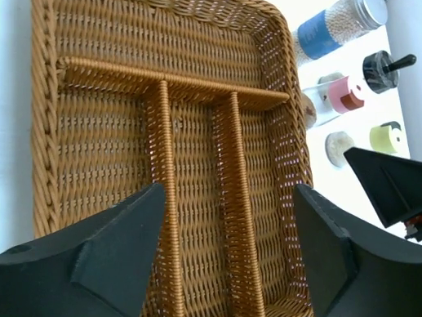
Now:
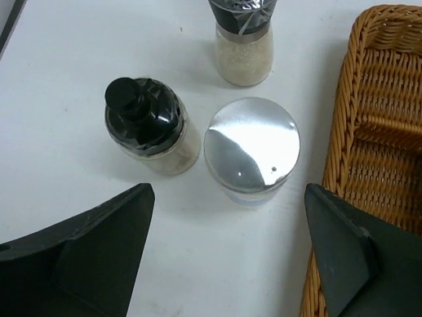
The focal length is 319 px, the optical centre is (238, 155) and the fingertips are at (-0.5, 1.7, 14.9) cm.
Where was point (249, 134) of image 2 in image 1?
out of view
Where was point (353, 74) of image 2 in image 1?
[43, 8]
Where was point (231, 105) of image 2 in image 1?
out of view
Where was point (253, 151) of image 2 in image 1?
out of view
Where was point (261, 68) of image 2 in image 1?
out of view
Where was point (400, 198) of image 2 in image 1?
[127, 141]
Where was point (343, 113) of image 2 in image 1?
[38, 55]
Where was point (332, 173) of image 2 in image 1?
[38, 125]
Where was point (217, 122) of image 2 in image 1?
out of view
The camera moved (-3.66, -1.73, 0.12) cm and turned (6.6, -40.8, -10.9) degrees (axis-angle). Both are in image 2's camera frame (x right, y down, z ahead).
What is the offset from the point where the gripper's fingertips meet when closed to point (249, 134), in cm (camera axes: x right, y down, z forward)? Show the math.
In image 1: out of view, so can't triangulate
Estimated depth ≈ 19.2 cm
Right of the camera = (x - centre x) × depth / focal length = (249 - 238) × 19.2 / 319 = 0.7 cm
Down from the camera = (y - centre y) × depth / focal length = (134 - 155) × 19.2 / 319 = -1.3 cm
From the fingertips = (right, down, depth) - fingertips = (0.7, -1.3, 19.2) - (-0.5, 1.7, 14.9) = (1.2, -3.0, 4.3) cm
Would closing now pinch that exact spot? no
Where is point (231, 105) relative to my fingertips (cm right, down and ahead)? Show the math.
In image 1: out of view, so can't triangulate
Estimated depth ≈ 19.9 cm
Right of the camera = (x - centre x) × depth / focal length = (231 - 238) × 19.9 / 319 = -0.4 cm
Down from the camera = (y - centre y) × depth / focal length = (105 - 155) × 19.9 / 319 = -3.1 cm
From the fingertips = (right, down, depth) - fingertips = (-0.4, -3.1, 19.9) - (-0.5, 1.7, 14.9) = (0.1, -4.8, 5.0) cm
Would closing now pinch that exact spot? no
